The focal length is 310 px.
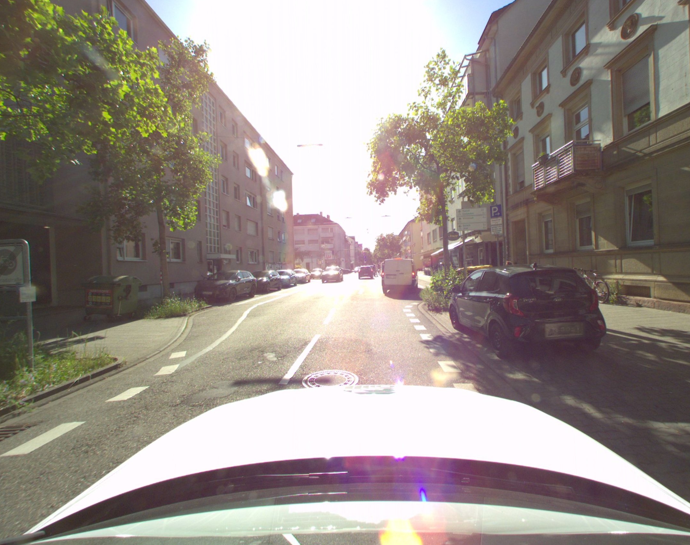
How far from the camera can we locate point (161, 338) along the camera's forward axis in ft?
26.9

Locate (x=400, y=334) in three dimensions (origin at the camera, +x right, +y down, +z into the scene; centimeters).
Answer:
(126, 138, 697)

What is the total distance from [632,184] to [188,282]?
22.1 meters

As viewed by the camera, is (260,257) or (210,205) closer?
(210,205)

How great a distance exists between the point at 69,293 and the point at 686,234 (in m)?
21.5

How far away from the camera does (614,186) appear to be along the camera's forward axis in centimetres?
897

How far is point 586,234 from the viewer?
36.4 ft

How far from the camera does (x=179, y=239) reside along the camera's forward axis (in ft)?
65.2

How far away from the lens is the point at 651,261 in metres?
7.83

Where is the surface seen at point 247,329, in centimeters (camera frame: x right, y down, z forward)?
(-257, 149, 855)

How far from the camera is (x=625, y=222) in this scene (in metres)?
8.78

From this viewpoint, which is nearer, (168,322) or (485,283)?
(485,283)

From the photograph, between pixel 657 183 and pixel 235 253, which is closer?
pixel 657 183

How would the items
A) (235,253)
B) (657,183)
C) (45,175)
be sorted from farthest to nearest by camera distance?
1. (235,253)
2. (657,183)
3. (45,175)

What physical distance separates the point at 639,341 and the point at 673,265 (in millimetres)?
3937

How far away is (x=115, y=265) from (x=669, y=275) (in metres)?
20.1

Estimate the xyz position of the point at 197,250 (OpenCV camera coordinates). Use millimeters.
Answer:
(-9958, -1457, 21849)

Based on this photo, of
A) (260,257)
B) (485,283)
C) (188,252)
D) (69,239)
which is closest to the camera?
(485,283)

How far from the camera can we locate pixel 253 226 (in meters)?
32.1

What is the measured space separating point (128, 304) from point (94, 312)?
88cm

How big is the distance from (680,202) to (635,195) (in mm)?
1822

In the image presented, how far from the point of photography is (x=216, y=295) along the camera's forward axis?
1601 centimetres

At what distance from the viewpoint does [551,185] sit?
10.5 meters
